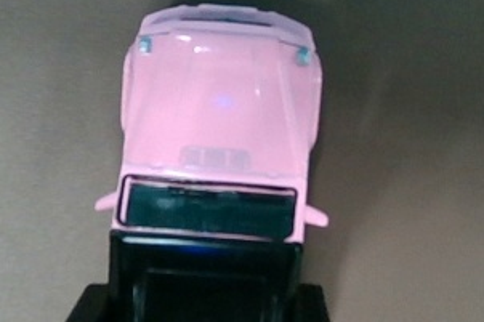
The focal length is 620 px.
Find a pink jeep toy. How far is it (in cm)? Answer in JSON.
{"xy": [220, 79], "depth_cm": 14.5}
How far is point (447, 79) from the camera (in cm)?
19.0
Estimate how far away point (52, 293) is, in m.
0.194
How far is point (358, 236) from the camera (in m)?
0.195
